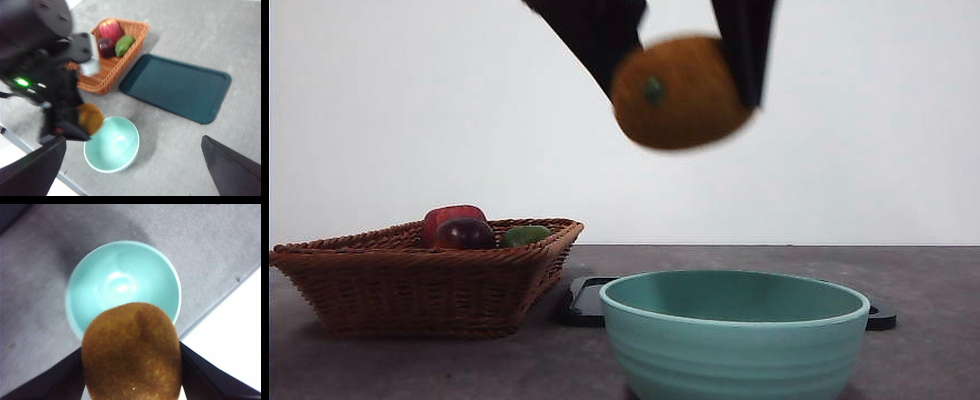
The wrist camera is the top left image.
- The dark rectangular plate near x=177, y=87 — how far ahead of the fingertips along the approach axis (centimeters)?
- 35.7 centimeters or so.
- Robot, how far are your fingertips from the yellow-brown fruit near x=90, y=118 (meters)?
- I'd put it at 0.192 meters.
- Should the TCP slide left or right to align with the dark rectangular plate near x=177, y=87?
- Confirmed: right.
